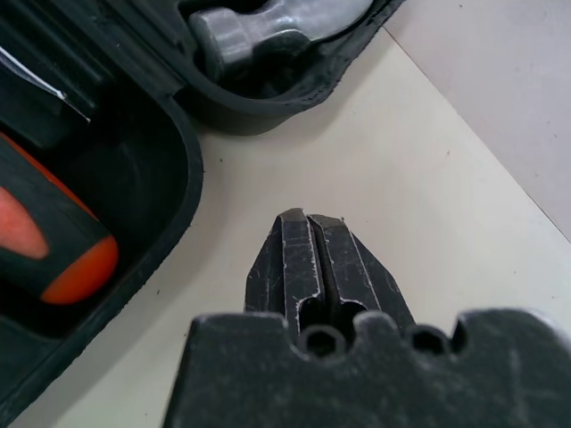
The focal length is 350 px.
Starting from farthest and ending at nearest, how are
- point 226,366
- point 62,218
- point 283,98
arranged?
point 283,98, point 62,218, point 226,366

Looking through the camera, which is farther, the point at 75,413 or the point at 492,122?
the point at 492,122

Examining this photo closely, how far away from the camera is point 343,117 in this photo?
151 millimetres

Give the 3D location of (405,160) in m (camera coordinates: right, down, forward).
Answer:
(0.055, -0.023, 0.160)

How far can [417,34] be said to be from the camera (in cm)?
17.9

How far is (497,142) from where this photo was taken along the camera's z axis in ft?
0.613

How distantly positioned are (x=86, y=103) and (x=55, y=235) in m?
0.041

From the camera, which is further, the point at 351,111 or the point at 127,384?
the point at 351,111

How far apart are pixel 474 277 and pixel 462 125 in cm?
7.7

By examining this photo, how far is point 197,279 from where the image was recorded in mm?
110

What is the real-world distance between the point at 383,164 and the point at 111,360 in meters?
0.125

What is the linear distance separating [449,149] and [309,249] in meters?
0.126

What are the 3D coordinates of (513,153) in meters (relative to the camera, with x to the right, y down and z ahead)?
(0.123, -0.030, 0.190)

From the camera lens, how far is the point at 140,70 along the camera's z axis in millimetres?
99

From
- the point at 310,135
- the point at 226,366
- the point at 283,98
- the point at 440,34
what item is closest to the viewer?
the point at 226,366

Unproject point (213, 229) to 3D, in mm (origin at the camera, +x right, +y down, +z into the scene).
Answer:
(-24, 6, 117)

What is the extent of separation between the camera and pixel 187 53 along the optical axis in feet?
0.357

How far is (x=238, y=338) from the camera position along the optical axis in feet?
0.183

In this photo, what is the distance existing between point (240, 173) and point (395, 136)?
0.251ft

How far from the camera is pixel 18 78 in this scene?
98 mm

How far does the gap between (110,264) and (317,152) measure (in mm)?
86

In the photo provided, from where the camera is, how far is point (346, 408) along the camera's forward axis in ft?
0.151

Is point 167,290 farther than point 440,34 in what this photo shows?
No
